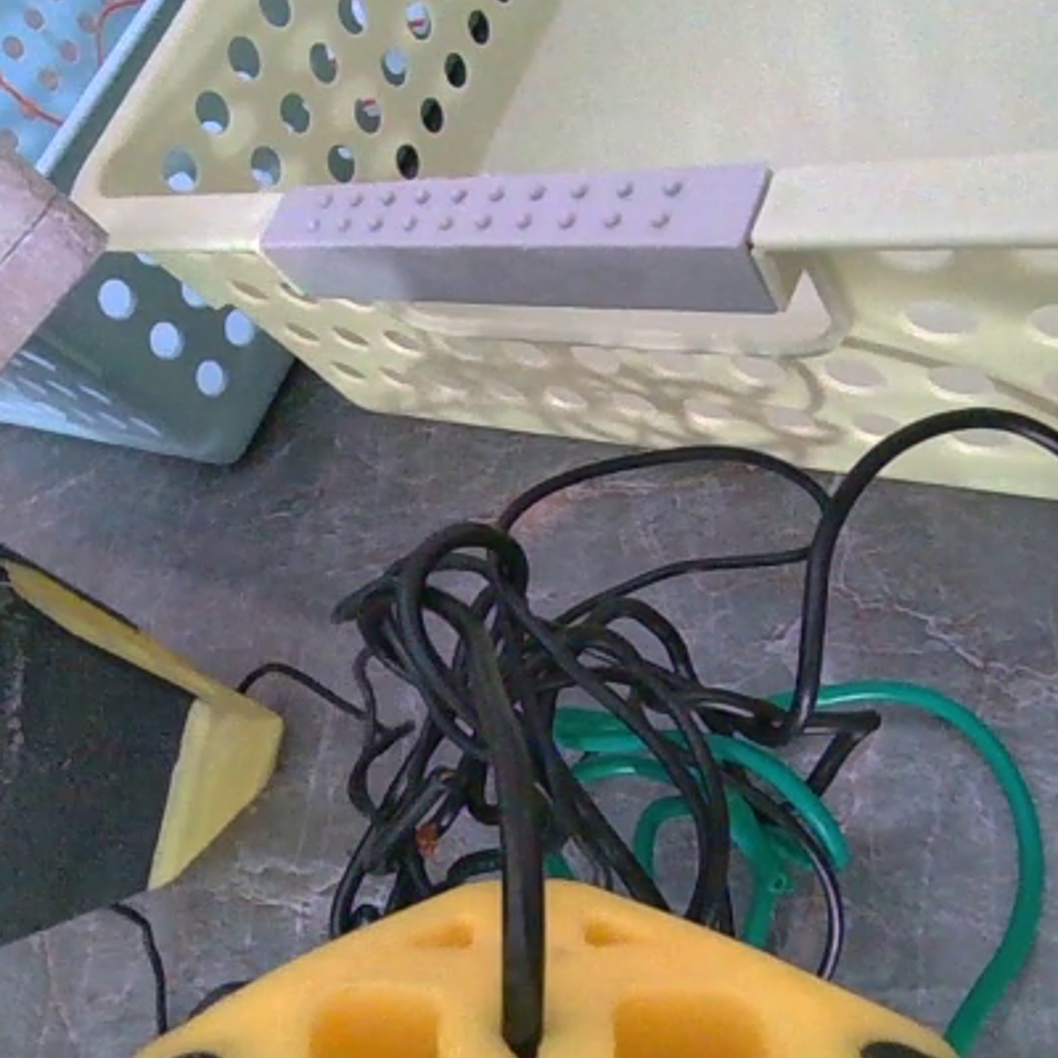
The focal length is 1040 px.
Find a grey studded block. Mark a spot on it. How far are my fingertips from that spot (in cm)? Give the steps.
Where the fingertips would meet: pixel (536, 930), depth ≈ 9.3 cm
Grey studded block: pixel (522, 239), depth ≈ 12.3 cm
Forward = object depth - fingertip depth = 12.3 - 9.3 = 3.0 cm
Right of the fingertips ≈ -0.2 cm
Down from the fingertips ≈ -7.1 cm
Distance = √(forward² + right² + down²) = √(3.0² + (-0.2)² + (-7.1)²) = 7.7 cm
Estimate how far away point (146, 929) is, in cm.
21.3
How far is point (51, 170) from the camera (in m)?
0.20
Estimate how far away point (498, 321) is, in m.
0.17
